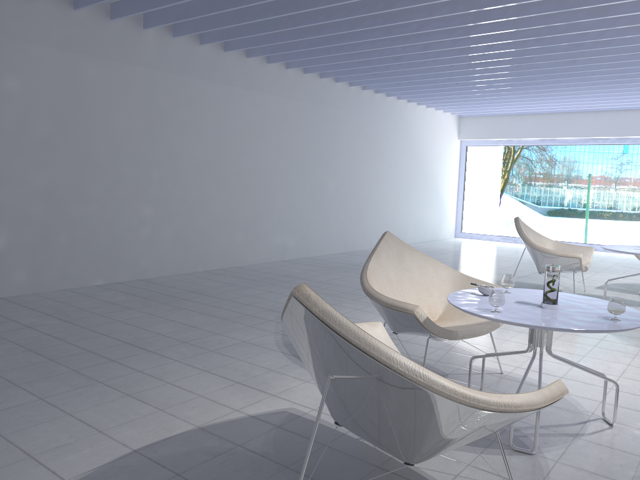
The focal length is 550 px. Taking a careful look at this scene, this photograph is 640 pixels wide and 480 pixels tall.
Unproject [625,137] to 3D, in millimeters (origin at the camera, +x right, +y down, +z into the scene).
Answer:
(5221, -1754, 9458)

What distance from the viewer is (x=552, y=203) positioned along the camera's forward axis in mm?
11882

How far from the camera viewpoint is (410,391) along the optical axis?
1.46m

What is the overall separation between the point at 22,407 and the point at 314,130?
572cm

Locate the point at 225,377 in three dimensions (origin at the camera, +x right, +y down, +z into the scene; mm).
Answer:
(-500, 725, 2929)

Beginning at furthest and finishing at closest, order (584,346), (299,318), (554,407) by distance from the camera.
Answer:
1. (584,346)
2. (554,407)
3. (299,318)

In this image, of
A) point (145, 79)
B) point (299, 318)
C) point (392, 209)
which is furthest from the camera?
point (392, 209)

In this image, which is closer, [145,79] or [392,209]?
[145,79]

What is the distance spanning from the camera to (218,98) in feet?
20.3

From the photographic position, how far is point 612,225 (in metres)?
11.2

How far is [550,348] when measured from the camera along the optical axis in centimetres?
247

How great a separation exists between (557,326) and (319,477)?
1.04 meters

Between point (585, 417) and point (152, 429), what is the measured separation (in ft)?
6.40

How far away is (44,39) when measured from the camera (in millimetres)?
4660

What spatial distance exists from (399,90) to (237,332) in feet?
18.8

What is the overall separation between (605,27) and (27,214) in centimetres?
521

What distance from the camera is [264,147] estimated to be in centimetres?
684

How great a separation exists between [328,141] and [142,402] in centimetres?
579

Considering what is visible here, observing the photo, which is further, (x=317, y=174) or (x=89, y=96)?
(x=317, y=174)

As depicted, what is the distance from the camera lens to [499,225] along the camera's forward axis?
12.6m

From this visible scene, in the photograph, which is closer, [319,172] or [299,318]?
[299,318]

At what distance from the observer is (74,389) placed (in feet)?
8.83

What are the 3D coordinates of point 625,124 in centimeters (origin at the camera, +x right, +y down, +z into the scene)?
(517, -195, 938)
